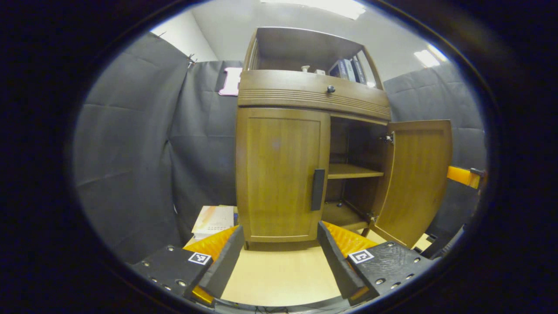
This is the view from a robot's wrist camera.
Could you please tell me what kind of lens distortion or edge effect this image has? Fisheye distortion with dark edges
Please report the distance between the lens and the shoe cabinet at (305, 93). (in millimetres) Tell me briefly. About 114 mm.
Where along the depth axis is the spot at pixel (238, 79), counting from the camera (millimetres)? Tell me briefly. The spot at pixel (238, 79) sits about 259 mm away.
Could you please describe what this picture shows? A wide-angle view from a gripper shows a brown wooden cabinet with its right door open and its left door closed, in front of dark fabric.
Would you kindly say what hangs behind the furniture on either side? Dark grey curtains
